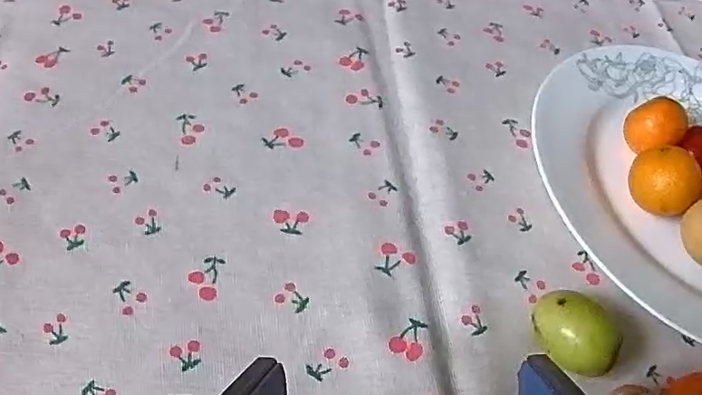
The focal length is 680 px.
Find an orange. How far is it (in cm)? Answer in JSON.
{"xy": [664, 181], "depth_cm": 28.2}
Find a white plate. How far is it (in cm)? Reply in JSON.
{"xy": [583, 157], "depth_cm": 31.1}
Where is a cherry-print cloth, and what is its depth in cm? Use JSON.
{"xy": [130, 173], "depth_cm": 26.4}
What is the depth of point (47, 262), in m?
0.228
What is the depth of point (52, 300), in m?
0.220
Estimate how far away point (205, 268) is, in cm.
24.4
